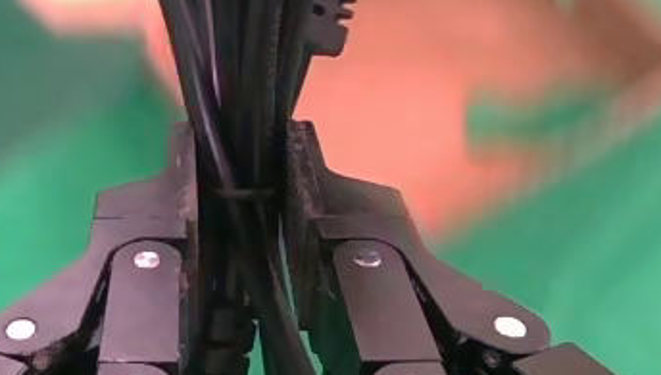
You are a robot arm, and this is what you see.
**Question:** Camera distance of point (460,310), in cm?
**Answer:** 11.8 cm

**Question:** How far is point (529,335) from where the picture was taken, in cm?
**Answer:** 11.4 cm

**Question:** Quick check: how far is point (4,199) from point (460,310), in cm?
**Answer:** 39.8 cm

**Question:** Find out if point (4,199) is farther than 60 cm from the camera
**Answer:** no

